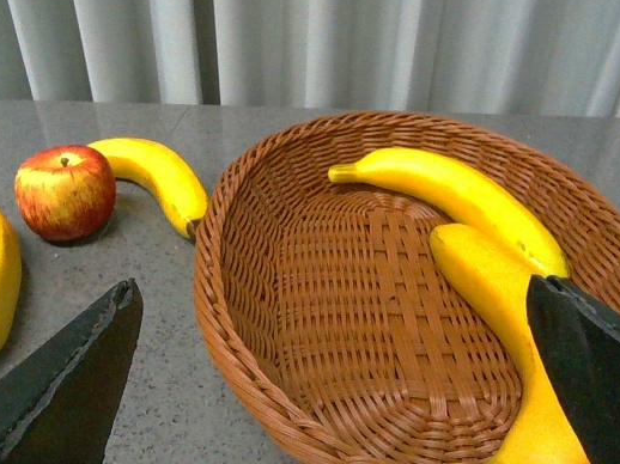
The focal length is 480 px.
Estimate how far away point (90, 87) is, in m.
0.677
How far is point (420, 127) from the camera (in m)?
0.416
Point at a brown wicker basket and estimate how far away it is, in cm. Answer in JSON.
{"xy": [336, 333], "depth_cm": 28.3}
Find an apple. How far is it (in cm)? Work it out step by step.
Pixel: (62, 183)
Edges: (51, 147), (81, 237)
Size in pixels = √((81 − 51)² + (237 − 147)²) = 95 px
Real size ≈ 7.3 cm
Distance = focal length × real size / size in pixels = 480 × 7.3 / 95 = 36.9 cm
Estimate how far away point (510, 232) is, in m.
0.317
